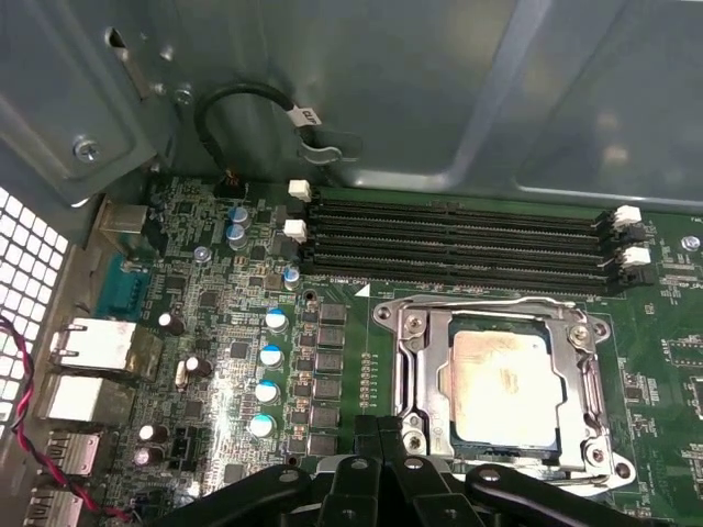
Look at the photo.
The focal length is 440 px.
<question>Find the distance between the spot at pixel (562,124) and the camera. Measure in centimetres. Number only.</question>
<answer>16.7</answer>
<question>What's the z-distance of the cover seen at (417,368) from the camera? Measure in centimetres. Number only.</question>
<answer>17.3</answer>
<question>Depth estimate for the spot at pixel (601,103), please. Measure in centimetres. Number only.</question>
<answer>15.6</answer>
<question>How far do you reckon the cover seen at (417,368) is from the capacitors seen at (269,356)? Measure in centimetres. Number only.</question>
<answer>5.9</answer>
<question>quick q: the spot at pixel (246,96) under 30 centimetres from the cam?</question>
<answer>yes</answer>
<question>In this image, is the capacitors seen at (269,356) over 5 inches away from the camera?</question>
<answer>yes</answer>
